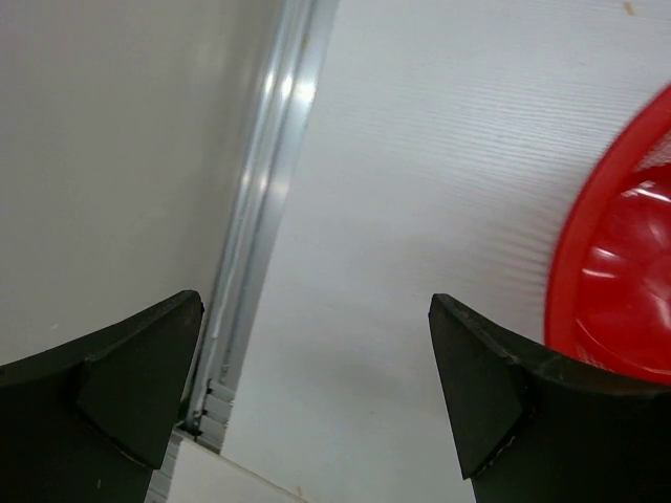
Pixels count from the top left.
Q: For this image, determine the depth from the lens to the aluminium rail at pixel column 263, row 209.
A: It's roughly 18.7 inches from the lens.
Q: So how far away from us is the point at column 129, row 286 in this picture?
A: Close to 15.6 inches.
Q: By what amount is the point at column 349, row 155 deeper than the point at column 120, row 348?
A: About 12.8 inches.
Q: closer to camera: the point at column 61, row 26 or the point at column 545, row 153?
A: Going with the point at column 61, row 26.
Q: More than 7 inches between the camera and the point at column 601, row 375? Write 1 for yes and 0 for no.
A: 0
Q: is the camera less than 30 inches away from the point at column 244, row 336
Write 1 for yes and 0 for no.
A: 1
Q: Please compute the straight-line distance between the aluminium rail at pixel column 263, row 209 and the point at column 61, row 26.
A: ~9.9 inches
